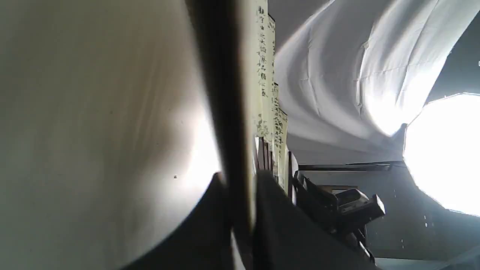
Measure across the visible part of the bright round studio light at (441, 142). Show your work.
Real size ≈ 83.9 cm
Endpoints: (441, 99), (441, 204)
Size in pixels = 204 - 99 = 105 px
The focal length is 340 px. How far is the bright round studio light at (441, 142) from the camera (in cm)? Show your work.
Depth = focal length * real size / size in pixels = 340 * 83.9 / 105 = 271.7 cm
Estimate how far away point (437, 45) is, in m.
1.749
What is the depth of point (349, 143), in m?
2.878
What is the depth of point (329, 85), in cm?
208.3
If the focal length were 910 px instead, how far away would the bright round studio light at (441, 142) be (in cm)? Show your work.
Depth = focal length * real size / size in pixels = 910 * 83.9 / 105 = 727.1 cm
